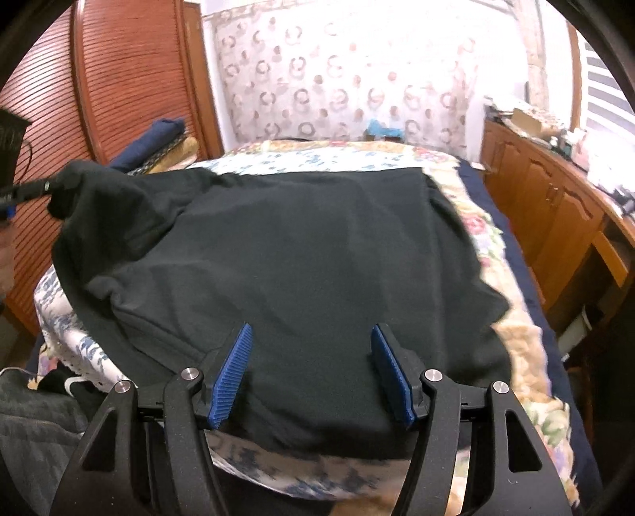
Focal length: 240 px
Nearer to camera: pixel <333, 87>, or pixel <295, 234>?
Pixel <295, 234>.
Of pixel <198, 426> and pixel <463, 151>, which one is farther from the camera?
Pixel <463, 151>.
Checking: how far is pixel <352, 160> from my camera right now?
About 0.404 meters.
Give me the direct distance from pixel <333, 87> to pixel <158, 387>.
About 2.225 meters.
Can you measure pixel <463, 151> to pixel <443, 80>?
About 0.650 meters.
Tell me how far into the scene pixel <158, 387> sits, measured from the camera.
About 0.067 meters.
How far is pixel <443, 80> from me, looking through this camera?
About 1.334 meters.
